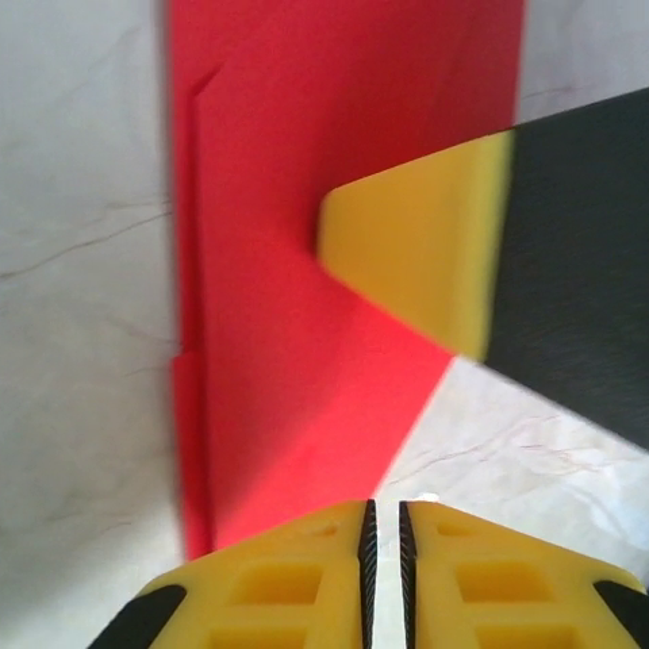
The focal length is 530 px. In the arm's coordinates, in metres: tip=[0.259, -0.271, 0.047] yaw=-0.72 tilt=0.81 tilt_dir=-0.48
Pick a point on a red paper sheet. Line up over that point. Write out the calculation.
Red paper sheet: pixel (307, 95)
Spot straight below the gripper: (288, 465)
Gap right in the image ≈ 0.008 m
Gap up in the image ≈ 0.073 m
Image right, in the arm's axes = (cos(yaw), sin(yaw)) = (cos(-0.72), sin(-0.72)) = (0.752, -0.659)
Image up, in the arm's axes = (-sin(yaw), cos(yaw)) = (0.659, 0.752)
Move = gap right × image right + gap up × image up = 0.008 × (0.752, -0.659) + 0.073 × (0.659, 0.752) = (0.054, 0.050) m
Target = tip + move = (0.259, -0.271) + (0.054, 0.050) = (0.313, -0.221) m
Distance to move = √(0.054² + 0.050²) = 0.074 m
Lined up to begin with (within 0.02 m)? 0.074 ≥ 0.02, so no
